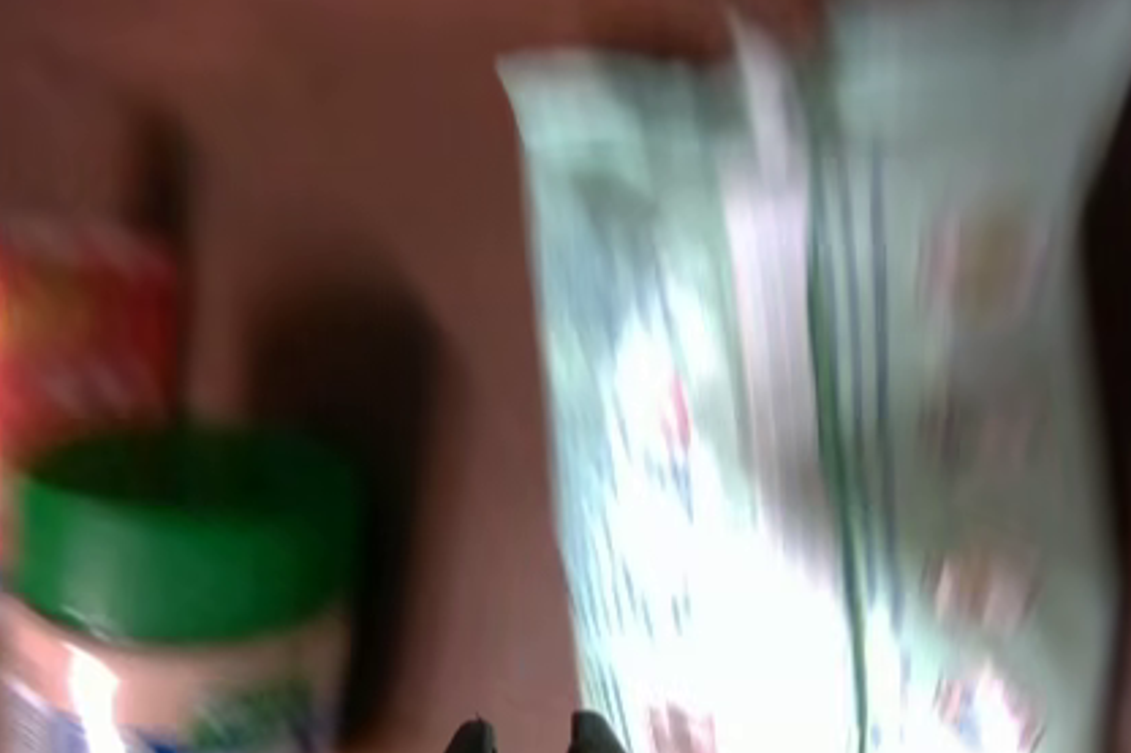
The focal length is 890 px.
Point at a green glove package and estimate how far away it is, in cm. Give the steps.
Location: (806, 205)
Edges: (555, 471), (1099, 471)
Size in pixels = 1099 - 555 = 544 px
True size ~ 7.2 cm
Depth = focal length * true size / size in pixels = 890 * 7.2 / 544 = 11.8 cm
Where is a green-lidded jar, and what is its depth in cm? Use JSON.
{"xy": [188, 523], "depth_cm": 14.7}
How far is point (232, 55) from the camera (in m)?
0.200
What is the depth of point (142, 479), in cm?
16.0
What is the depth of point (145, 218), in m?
0.227
